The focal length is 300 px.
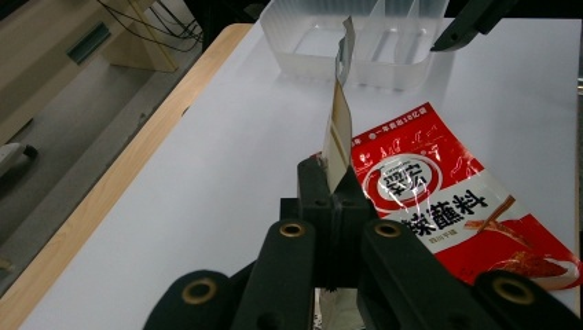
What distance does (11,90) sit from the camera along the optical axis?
107.5cm

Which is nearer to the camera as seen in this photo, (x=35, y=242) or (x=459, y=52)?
(x=459, y=52)

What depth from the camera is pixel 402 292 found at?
5.3cm

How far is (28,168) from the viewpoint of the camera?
4.894 ft

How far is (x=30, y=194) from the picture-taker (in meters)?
1.383

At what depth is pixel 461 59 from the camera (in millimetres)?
397

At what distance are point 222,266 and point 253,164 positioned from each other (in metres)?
0.131

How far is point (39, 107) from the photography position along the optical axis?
1.158 metres

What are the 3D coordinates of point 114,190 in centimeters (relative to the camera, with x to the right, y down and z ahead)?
(-26.8, 3.8, 44.9)

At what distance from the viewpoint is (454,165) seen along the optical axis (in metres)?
0.317

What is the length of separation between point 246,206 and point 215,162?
0.290 feet

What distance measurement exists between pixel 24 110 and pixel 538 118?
151.5 centimetres

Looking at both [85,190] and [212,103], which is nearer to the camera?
[212,103]

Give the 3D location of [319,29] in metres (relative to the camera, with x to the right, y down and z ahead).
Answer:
(0.048, -0.235, 0.515)

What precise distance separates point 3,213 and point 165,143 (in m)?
1.471

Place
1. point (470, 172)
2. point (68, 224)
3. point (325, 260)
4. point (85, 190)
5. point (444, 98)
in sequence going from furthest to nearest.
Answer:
point (85, 190), point (68, 224), point (444, 98), point (470, 172), point (325, 260)

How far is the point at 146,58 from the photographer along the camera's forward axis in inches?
64.91

